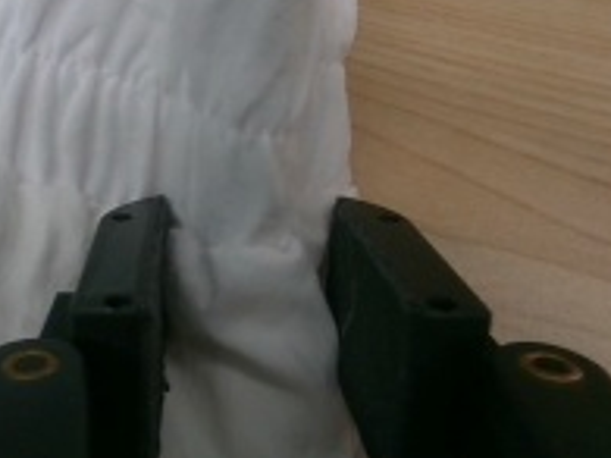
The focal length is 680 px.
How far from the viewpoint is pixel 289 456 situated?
0.089 m

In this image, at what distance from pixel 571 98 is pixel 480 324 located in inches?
2.88

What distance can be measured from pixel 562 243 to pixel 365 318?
5.1 centimetres

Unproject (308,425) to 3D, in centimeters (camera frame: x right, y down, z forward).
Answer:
(0.0, 2.6, 9.0)

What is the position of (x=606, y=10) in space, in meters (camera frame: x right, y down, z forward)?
(0.055, -0.041, 0.140)

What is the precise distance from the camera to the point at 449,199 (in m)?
0.124

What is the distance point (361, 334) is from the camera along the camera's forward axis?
86 millimetres

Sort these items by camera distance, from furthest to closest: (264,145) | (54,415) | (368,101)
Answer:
(368,101)
(264,145)
(54,415)

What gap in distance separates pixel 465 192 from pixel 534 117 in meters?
0.020

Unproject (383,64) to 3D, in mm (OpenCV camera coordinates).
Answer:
(14, -31, 134)

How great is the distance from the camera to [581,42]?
137mm

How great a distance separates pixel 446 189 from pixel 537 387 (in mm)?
60

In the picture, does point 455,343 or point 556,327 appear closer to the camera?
point 455,343

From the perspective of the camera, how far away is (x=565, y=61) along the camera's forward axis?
0.135 metres

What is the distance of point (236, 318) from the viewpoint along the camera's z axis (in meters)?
0.094

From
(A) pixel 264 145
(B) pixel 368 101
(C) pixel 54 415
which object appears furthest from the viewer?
(B) pixel 368 101

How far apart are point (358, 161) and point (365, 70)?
0.082ft

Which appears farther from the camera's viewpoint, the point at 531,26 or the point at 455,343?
the point at 531,26

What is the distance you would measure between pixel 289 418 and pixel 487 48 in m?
0.082

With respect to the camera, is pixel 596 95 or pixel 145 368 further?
pixel 596 95

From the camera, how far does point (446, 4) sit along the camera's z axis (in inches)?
5.50

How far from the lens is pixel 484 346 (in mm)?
75

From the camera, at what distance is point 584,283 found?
119mm
